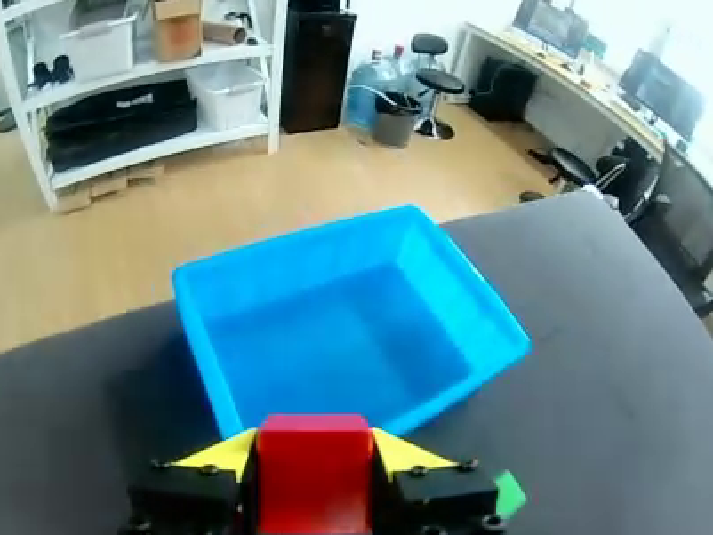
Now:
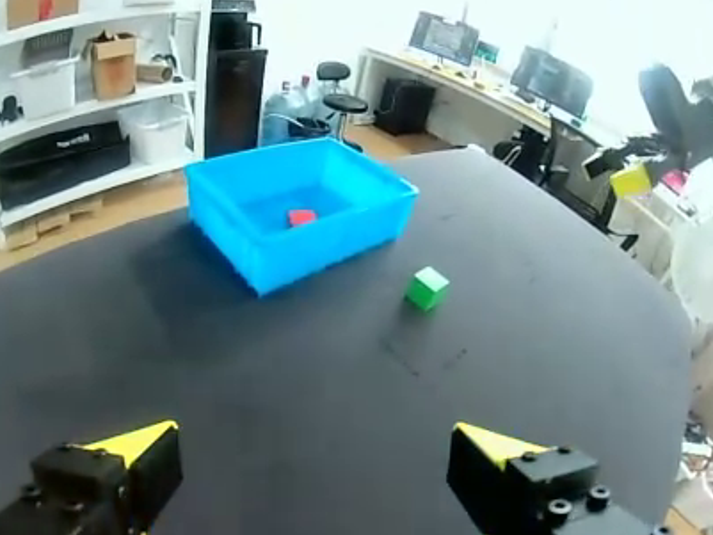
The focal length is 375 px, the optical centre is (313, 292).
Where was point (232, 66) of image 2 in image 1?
[315, 30]
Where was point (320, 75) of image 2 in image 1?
[415, 47]
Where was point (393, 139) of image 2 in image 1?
[488, 125]
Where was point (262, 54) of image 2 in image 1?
[350, 19]
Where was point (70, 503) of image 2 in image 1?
on the gripper
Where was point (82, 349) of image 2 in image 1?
[52, 513]
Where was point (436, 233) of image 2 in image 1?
[532, 368]
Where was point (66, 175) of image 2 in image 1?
[124, 138]
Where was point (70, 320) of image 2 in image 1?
[40, 467]
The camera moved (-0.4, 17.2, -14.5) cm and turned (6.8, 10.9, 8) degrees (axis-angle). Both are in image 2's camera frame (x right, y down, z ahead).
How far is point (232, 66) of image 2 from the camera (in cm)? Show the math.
Same point in image 1: (315, 30)
Lens distortion: too large to triangulate
Depth by eye ~ 167.6 cm
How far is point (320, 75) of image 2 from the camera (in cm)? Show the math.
Same point in image 1: (415, 47)
Lens distortion: too large to triangulate
Depth by eye ~ 216.6 cm
